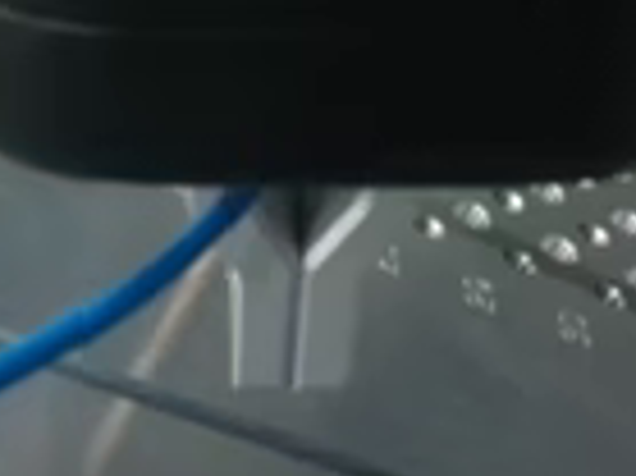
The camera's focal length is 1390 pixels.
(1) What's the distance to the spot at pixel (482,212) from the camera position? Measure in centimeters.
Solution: Roughly 27.9 centimeters
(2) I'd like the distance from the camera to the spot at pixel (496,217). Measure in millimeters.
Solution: Roughly 281 millimeters
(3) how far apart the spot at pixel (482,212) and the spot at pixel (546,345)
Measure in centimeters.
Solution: Roughly 3.5 centimeters
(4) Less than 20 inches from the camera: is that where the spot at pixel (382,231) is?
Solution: Yes
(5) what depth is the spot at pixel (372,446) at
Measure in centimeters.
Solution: Roughly 21.3 centimeters
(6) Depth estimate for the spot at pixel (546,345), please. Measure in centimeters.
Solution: Roughly 25.5 centimeters
